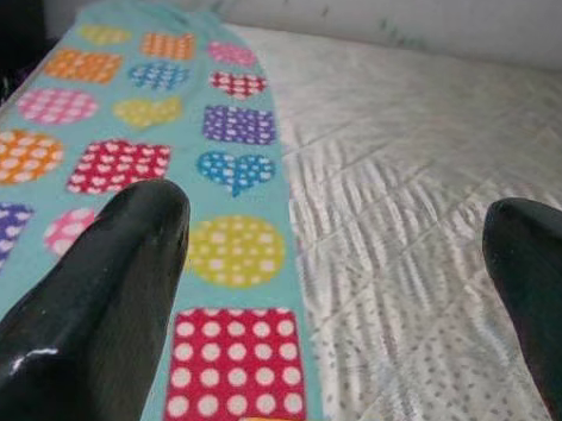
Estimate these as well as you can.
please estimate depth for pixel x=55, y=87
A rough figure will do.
87 centimetres.

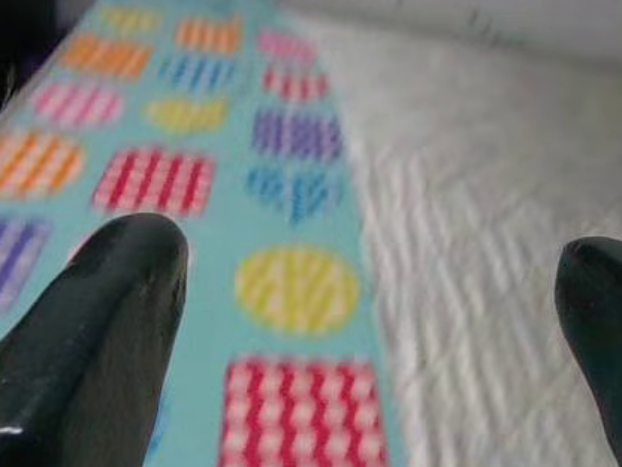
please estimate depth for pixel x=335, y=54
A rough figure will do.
118 centimetres.

